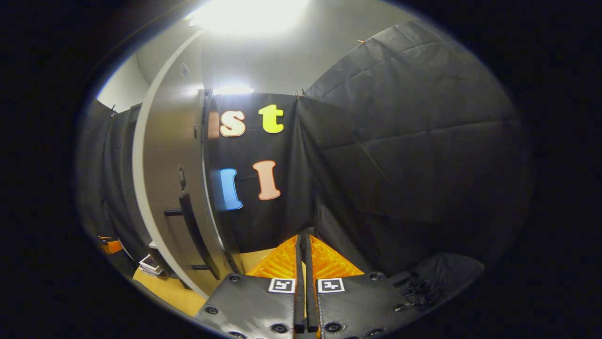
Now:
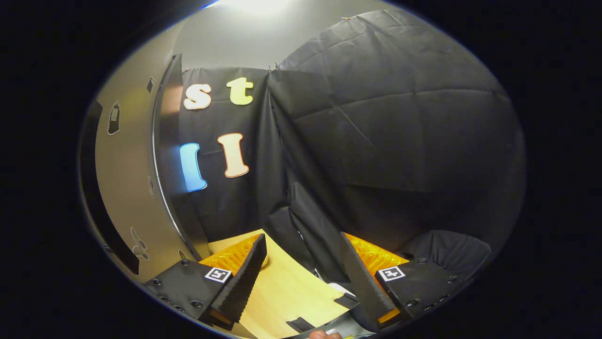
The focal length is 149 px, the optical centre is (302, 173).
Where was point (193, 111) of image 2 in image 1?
[229, 138]
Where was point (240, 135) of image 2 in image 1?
[273, 163]
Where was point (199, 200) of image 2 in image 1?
[234, 217]
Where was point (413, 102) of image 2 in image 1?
[425, 141]
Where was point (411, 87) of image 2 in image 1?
[424, 125]
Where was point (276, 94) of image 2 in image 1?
[305, 123]
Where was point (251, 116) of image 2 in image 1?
[282, 144]
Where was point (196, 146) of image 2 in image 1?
[234, 171]
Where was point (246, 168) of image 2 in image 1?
[278, 192]
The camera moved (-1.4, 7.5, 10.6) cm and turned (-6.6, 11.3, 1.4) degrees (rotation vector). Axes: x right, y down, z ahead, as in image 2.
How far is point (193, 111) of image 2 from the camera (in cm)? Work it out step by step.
Match in image 1: (229, 138)
Lens distortion: too large to triangulate
Depth by eye ≈ 66.5 cm
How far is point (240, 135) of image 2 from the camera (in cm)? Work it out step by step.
Match in image 1: (273, 163)
Lens distortion: too large to triangulate
Depth by eye ≈ 91.1 cm
